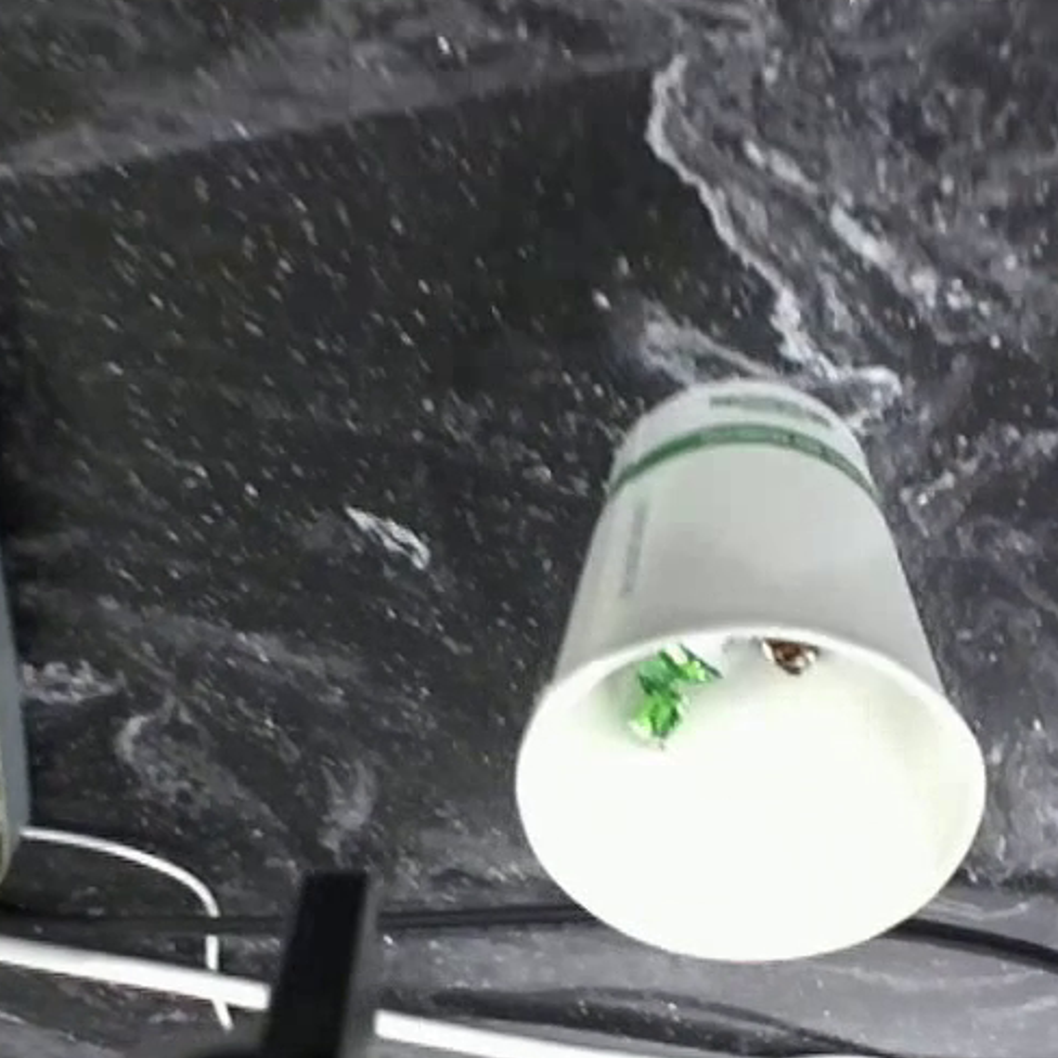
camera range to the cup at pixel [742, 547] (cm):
30.3
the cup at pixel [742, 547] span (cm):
12.0
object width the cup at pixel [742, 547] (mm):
85
